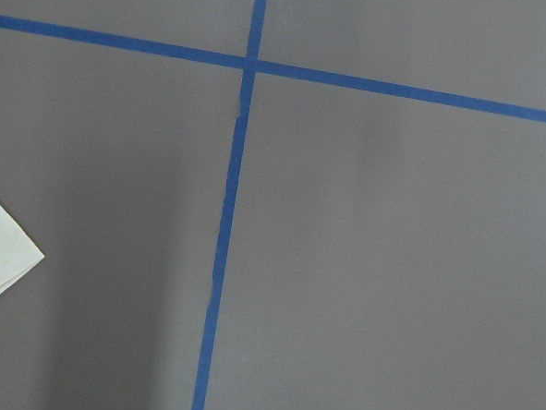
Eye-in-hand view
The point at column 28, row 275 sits 0.345 m from the camera.
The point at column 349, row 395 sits 0.363 m from the camera.
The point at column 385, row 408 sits 0.365 m from the camera.
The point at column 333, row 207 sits 0.361 m from the camera.
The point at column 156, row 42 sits 0.351 m from the camera.
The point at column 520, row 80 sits 0.370 m from the camera.
